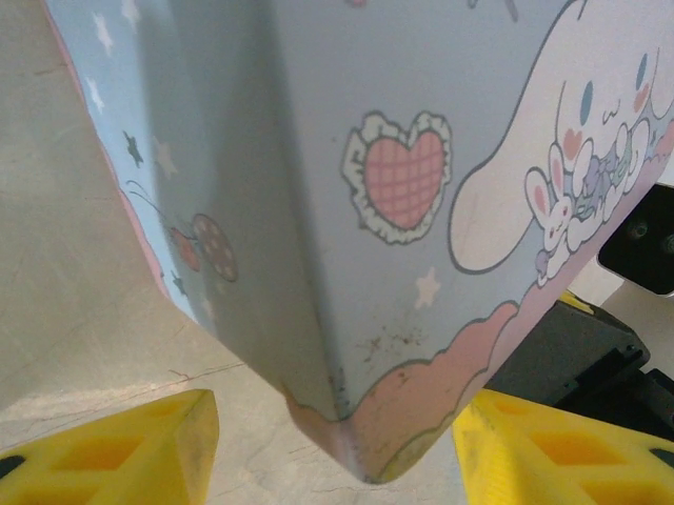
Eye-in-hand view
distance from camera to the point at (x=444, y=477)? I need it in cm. roughly 28.6 centimeters
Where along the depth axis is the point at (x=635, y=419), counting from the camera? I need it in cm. roughly 14.6 centimeters
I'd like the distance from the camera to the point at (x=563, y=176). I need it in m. roughly 0.080 meters
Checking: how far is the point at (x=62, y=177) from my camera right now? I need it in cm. roughly 8.8 centimeters
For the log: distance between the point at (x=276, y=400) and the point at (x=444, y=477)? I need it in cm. roughly 19.6 centimeters
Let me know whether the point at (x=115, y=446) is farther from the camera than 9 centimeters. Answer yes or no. no
